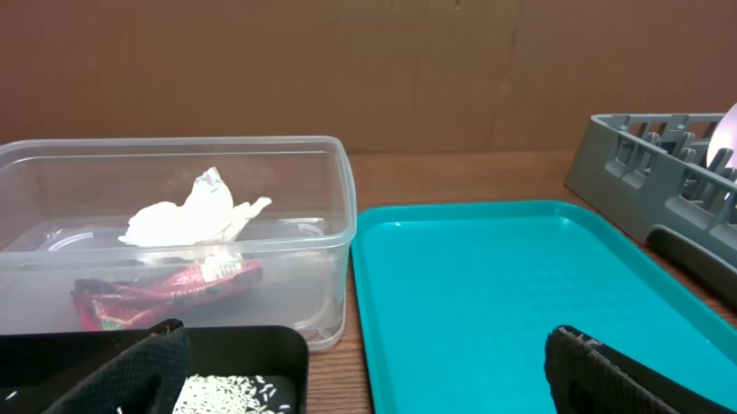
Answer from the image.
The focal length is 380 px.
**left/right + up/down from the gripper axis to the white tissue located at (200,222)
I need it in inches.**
6.1 to the left, 3.6 down

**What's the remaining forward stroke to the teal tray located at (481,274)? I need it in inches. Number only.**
9.3

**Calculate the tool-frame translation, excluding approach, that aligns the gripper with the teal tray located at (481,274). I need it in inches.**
4.4 to the right, 6.0 down

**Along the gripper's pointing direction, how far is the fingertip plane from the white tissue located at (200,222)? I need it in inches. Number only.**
9.1

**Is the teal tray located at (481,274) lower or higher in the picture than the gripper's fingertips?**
higher

